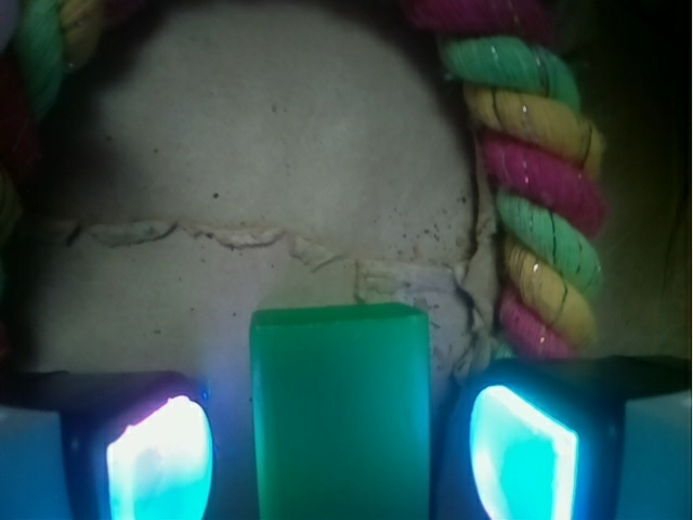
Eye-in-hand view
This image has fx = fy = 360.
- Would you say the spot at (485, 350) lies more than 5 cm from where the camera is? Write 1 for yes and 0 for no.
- 1
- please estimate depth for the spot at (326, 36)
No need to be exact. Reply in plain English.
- Seen from the camera, the spot at (326, 36) lies at a depth of 7 cm.
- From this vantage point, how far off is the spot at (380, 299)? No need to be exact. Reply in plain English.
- Relative to the camera, the spot at (380, 299) sits at a depth of 7 cm.
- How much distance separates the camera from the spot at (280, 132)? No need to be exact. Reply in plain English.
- Measured from the camera, the spot at (280, 132) is 7 cm away.
